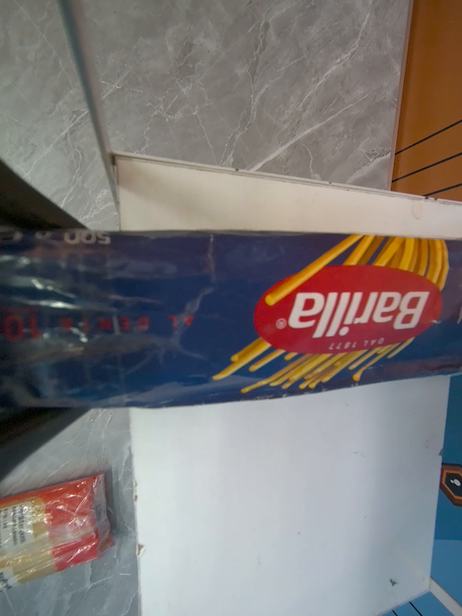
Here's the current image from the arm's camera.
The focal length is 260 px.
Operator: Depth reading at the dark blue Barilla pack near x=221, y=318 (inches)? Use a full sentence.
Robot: The distance between the lens and the dark blue Barilla pack near x=221, y=318 is 3.1 inches.
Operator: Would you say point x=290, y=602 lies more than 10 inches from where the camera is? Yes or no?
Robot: no
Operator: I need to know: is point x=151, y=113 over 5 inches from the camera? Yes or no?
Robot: yes
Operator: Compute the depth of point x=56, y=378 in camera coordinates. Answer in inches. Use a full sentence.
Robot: In camera coordinates, point x=56, y=378 has a depth of 2.6 inches.
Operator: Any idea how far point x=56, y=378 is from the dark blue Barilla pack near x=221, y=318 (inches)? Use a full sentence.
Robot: The direct distance between point x=56, y=378 and the dark blue Barilla pack near x=221, y=318 works out to 1.7 inches.
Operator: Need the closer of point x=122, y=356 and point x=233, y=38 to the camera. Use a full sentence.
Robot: Point x=122, y=356 and point x=233, y=38 differ in depth, and the closer of them is point x=122, y=356.
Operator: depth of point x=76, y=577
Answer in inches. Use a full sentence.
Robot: The distance between the lens and point x=76, y=577 is 10.6 inches.
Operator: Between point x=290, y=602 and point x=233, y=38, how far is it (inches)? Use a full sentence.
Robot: The estimated distance from point x=290, y=602 to point x=233, y=38 is 18.8 inches.
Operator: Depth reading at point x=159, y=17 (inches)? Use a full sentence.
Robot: Looking through the camera, point x=159, y=17 is about 10.1 inches away.
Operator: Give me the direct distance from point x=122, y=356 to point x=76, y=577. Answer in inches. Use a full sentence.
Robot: Taking depth into account, point x=122, y=356 and point x=76, y=577 are 14.3 inches apart.
